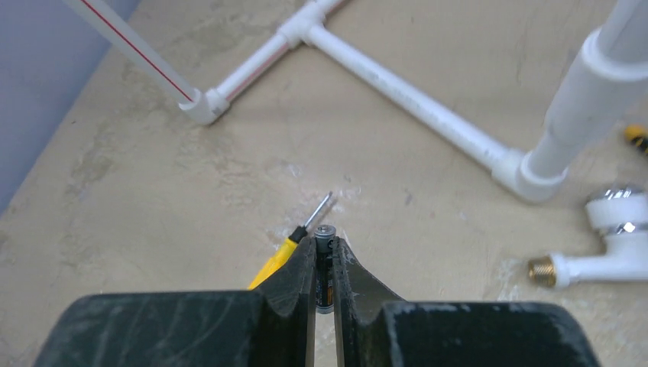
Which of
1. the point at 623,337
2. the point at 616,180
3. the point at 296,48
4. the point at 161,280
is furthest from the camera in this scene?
the point at 296,48

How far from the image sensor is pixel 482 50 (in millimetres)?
383

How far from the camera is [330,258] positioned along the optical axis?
0.372 ft

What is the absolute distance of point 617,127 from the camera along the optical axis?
1.001 ft

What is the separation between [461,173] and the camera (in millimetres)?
331

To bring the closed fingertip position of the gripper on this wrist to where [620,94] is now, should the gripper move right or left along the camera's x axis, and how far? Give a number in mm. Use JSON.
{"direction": "right", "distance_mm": 141}

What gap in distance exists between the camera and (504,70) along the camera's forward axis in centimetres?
36.5

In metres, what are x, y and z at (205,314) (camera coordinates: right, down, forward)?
(-0.012, 0.012, 0.032)

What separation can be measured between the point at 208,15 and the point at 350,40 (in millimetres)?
296

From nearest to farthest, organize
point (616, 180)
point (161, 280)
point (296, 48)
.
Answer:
point (616, 180) < point (161, 280) < point (296, 48)

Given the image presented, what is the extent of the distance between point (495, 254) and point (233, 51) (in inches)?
18.33

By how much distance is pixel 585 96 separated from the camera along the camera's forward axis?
0.168 metres

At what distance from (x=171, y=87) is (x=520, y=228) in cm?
40.7

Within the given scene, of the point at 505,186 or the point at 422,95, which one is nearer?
the point at 505,186

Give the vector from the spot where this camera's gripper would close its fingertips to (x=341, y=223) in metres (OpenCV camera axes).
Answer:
(0.014, 0.011, 0.201)

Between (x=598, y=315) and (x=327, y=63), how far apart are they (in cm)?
39.3

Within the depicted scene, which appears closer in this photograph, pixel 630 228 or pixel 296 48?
pixel 630 228

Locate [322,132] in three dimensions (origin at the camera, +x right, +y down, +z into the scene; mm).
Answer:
(-10, -67, 404)

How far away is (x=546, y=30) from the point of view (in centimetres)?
36.9

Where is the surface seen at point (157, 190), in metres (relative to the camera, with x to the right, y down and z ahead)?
(-0.235, 0.004, 0.449)

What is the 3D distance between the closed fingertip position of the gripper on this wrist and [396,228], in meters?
0.194

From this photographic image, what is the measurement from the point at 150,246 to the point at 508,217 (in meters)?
0.406

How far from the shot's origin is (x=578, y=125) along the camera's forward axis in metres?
0.185

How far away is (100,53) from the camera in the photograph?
25.67 inches

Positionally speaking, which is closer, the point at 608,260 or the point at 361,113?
the point at 608,260

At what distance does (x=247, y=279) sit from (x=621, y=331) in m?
0.326

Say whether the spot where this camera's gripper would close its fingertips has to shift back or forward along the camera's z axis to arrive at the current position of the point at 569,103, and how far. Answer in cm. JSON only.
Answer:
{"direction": "forward", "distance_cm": 3.1}
